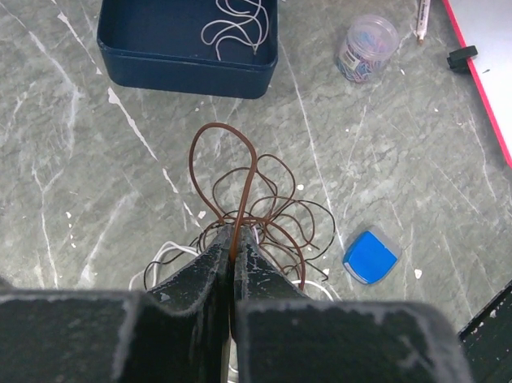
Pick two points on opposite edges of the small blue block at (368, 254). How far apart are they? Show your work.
True size: about 4.5 cm
Edge pixels: (354, 241), (387, 273)
Size in pixels = sqrt((387 - 354)^2 + (273 - 241)^2) = 46 px
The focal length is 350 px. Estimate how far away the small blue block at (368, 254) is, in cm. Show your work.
Depth = focal length * true size / size in pixels = 350 * 4.5 / 46 = 34.2 cm
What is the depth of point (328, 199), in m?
0.391
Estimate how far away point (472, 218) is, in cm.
41.6
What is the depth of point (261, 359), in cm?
3.0
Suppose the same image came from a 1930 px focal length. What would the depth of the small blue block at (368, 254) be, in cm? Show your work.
Depth = focal length * true size / size in pixels = 1930 * 4.5 / 46 = 188.8 cm
